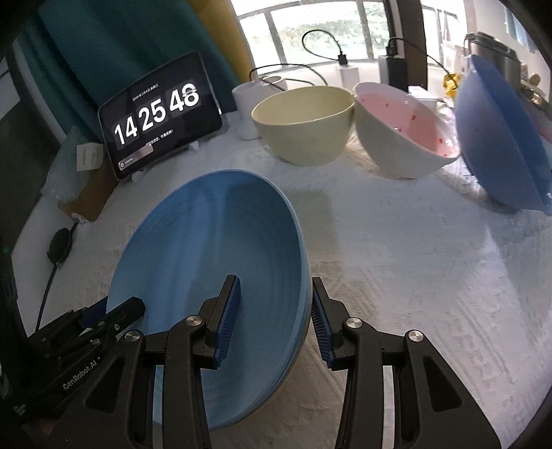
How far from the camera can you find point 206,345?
6.8 centimetres

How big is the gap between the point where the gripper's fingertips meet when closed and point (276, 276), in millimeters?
7

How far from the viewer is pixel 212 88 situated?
30.0cm

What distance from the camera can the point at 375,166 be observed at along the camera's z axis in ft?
0.673

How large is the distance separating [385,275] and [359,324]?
3.14 inches

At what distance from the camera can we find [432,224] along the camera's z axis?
5.76 inches

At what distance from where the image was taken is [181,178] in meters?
0.291

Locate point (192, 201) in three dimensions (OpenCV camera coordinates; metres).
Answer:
(-0.076, -0.023, 0.189)

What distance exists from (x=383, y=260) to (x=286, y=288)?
0.270 ft

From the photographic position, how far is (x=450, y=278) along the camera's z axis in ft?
0.379

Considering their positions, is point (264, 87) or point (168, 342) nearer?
point (168, 342)

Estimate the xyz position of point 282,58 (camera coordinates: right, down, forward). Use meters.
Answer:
(0.079, -1.400, 1.372)

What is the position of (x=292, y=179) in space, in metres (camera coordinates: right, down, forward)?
(0.020, -0.050, 0.226)

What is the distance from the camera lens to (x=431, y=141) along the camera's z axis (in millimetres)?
172

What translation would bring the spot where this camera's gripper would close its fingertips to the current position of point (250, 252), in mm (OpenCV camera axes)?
(-17, -18, 17)

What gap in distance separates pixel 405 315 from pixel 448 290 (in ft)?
0.137

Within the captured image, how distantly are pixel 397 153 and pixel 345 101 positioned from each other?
10.7 centimetres

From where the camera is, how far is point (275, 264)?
13.0cm

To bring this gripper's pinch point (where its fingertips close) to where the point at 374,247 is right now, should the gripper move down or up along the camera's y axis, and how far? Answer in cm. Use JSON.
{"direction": "up", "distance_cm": 2.0}

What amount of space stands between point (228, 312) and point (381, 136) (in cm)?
16.1

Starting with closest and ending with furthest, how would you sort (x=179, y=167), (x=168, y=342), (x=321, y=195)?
(x=168, y=342), (x=321, y=195), (x=179, y=167)

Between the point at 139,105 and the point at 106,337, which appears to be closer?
the point at 106,337

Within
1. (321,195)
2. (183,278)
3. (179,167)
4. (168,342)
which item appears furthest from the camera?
(179,167)

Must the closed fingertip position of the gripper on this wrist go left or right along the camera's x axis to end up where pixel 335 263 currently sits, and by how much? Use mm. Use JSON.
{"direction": "right", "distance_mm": 47}

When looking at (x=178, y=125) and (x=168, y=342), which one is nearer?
(x=168, y=342)

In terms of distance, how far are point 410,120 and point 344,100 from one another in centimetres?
8.3

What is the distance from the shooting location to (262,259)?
0.456ft
